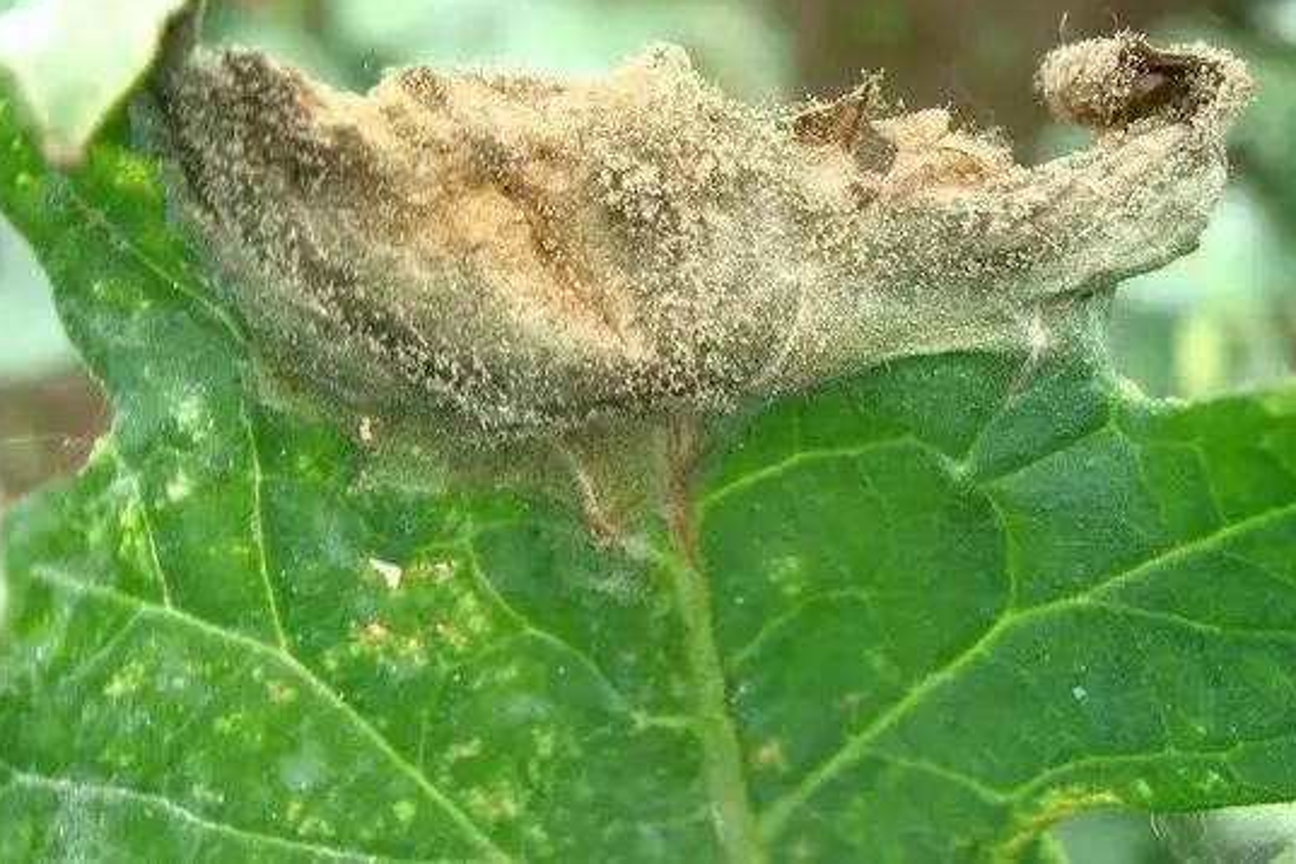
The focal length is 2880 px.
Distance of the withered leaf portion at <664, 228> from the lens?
119 mm
